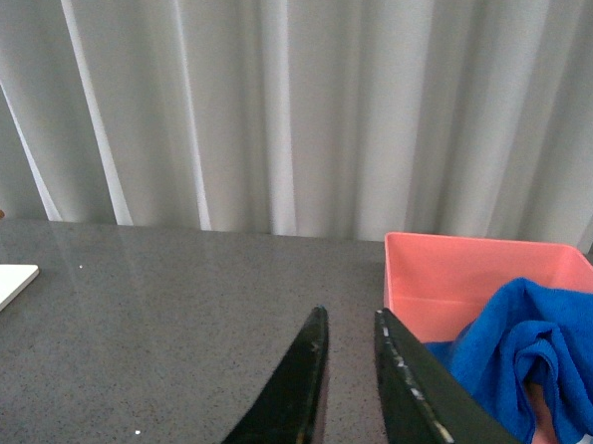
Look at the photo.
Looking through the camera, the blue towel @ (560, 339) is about 394 mm away.
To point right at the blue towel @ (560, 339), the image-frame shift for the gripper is down.
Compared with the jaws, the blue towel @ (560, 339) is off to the right.
